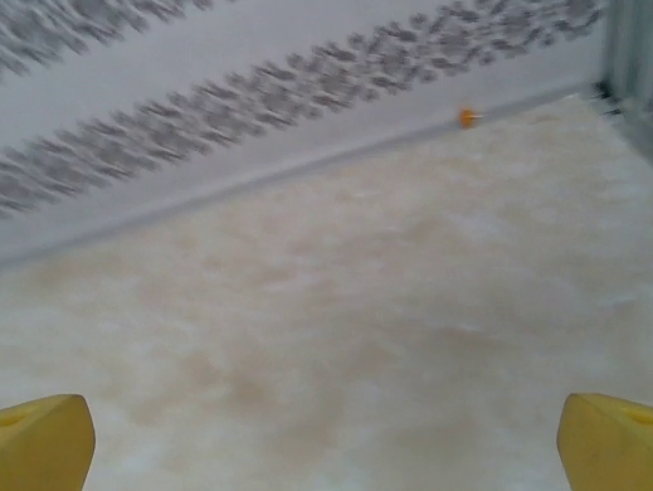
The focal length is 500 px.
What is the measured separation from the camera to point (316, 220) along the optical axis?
44.5 centimetres

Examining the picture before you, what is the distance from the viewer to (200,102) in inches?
18.71

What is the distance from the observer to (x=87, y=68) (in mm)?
440

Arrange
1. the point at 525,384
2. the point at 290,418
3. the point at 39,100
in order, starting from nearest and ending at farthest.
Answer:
the point at 525,384, the point at 290,418, the point at 39,100

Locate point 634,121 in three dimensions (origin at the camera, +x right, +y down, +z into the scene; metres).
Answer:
(0.282, -0.113, 0.447)

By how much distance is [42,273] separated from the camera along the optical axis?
0.507 metres

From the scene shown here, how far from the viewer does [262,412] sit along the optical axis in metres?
0.328

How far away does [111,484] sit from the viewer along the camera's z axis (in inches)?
12.56

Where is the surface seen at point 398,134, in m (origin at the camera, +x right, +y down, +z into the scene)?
(0.076, -0.118, 0.524)

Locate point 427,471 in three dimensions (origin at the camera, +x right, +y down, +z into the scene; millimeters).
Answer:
(56, 125, 275)

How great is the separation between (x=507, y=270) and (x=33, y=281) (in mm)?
453

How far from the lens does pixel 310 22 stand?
43.7 centimetres

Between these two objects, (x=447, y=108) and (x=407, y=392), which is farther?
(x=447, y=108)

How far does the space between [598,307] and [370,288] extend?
0.152 metres

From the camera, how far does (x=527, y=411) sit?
0.927 ft

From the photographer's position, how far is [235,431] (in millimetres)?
324

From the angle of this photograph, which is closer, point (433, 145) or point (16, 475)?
point (16, 475)

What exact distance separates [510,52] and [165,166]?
1.205 ft

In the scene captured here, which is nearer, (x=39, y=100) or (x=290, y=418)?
(x=290, y=418)

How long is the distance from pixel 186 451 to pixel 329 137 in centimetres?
32.8

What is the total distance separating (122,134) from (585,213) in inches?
16.66

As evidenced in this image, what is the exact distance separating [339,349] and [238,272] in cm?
12.7

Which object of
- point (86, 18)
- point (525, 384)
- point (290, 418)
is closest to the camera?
point (525, 384)
